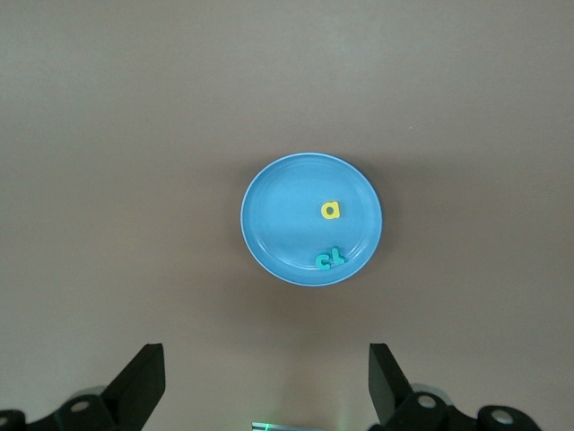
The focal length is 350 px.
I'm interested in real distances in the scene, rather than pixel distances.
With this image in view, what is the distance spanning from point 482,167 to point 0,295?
2.721 ft

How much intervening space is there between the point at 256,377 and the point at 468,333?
36.4 centimetres

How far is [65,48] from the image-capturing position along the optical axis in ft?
1.551

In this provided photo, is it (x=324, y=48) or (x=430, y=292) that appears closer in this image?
(x=324, y=48)

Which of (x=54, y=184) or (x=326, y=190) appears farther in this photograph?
(x=54, y=184)

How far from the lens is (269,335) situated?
0.585 meters

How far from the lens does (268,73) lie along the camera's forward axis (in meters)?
0.451

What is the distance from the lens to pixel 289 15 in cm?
42.6

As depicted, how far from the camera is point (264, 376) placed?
61.5 cm

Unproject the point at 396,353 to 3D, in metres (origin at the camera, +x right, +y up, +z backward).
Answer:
(0.174, -0.218, -0.563)

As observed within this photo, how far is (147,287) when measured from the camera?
58.4cm

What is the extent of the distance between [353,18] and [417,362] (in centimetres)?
51.5

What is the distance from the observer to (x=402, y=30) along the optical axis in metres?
0.416

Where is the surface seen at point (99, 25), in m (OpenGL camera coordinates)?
(-0.253, 0.257, -0.457)

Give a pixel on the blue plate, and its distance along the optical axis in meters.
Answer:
(269, 225), 0.515 meters

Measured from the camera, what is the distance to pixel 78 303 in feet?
2.017

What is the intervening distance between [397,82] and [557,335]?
44.7cm

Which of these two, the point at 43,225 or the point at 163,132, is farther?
the point at 43,225
